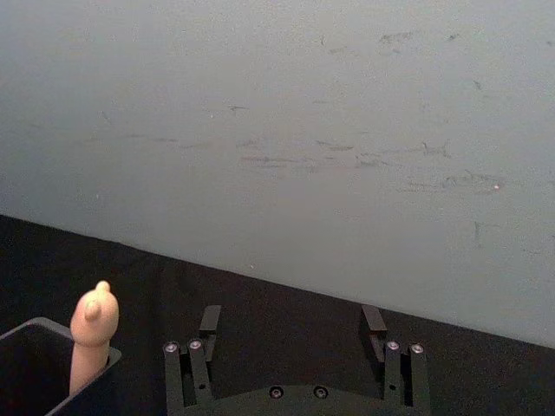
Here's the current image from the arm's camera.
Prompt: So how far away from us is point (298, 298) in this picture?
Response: 40.5 centimetres

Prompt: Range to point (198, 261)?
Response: 50.3 centimetres

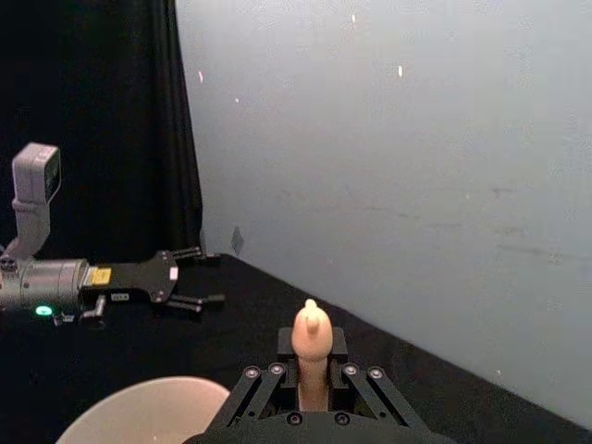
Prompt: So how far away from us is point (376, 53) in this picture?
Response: 47.7 centimetres

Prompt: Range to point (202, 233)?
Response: 105.9 centimetres

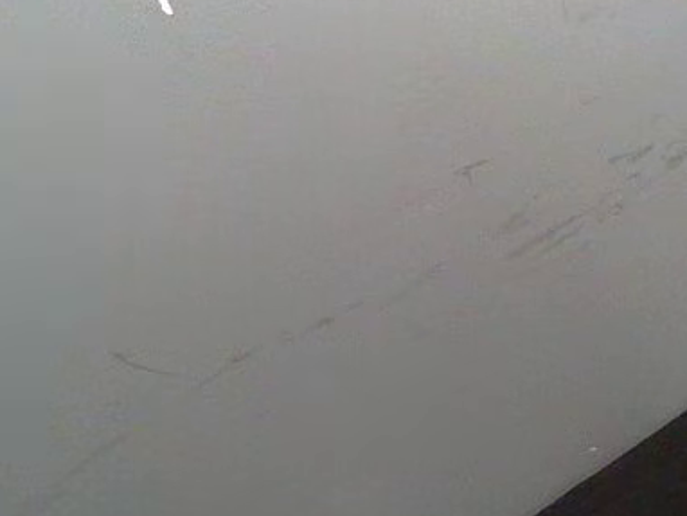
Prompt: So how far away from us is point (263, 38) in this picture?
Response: 37.8 centimetres

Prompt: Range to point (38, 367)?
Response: 37.6 centimetres

